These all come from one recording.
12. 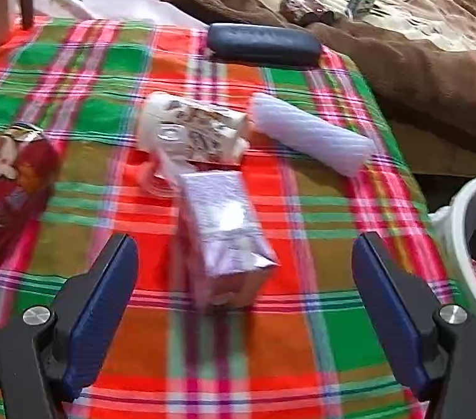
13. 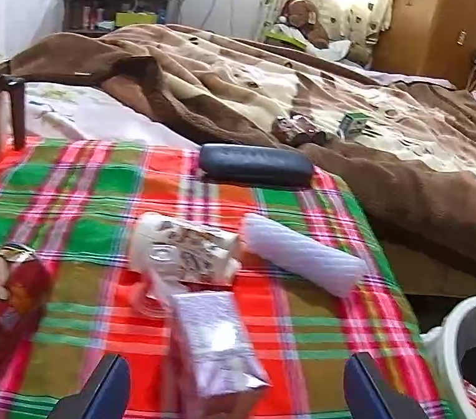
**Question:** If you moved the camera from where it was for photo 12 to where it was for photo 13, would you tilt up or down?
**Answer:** Up.

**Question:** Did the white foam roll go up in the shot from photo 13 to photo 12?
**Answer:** Yes.

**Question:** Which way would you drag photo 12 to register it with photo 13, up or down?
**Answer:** Down.

